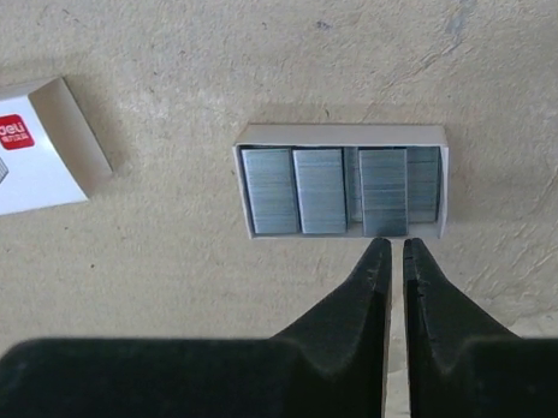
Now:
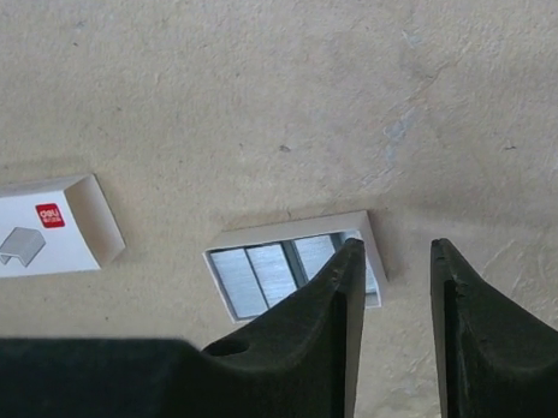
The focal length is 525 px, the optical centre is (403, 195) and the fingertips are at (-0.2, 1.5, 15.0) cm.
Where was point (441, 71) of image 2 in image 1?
out of view
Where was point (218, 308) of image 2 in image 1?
[236, 239]
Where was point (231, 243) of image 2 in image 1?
[259, 152]
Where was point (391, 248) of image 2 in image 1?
[454, 146]
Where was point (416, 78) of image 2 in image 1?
out of view
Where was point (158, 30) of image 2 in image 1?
out of view
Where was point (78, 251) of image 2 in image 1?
[56, 178]
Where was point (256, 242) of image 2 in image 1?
[286, 151]
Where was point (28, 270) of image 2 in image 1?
out of view
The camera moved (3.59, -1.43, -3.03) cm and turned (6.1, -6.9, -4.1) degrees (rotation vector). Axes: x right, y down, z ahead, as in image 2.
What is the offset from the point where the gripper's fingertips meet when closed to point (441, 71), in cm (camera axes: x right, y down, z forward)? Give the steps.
In image 1: out of view, so can't triangulate
Estimated depth ≈ 14.9 cm
Right of the camera = (x − centre x) × depth / focal length = (441 − 403) × 14.9 / 525 = 1.1 cm
Down from the camera = (y − centre y) × depth / focal length = (71 − 195) × 14.9 / 525 = -3.5 cm
From the fingertips = (right, down, depth) − fingertips = (1.1, -3.5, 14.9) − (-0.2, 1.5, 15.0) = (1.3, -5.0, -0.1) cm
Would the fingertips close on that exact spot? no
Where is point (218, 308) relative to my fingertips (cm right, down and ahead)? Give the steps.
In image 1: (236, 239)
Lens distortion: small
With the camera's turn undone = (236, 239) rotated by (-6.1, 6.9, 4.1) degrees = (297, 284)
Parallax in x = 297 − 218 = 79 px
Pixels from centre = 297 − 403 = -106 px
Depth = (focal length × move right − pixels from centre × move ahead) / parallax = (525 × 3.59 − (-106) × (-3.03)) / 79 = (1884.75 − 321.18) / 79 = 1563.57 / 79 = 19.8 cm
Right of the camera = (x − centre x) × depth / focal length = (218 − 403) × 19.8 / 525 = -7.0 cm
Down from the camera = (y − centre y) × depth / focal length = (308 − 195) × 19.8 / 525 = 4.3 cm
From the fingertips = (right, down, depth) − fingertips = (-7.0, 4.3, 19.8) − (-0.2, 1.5, 15.0) = (-6.8, 2.8, 4.8) cm
Would the fingertips close on that exact spot? no
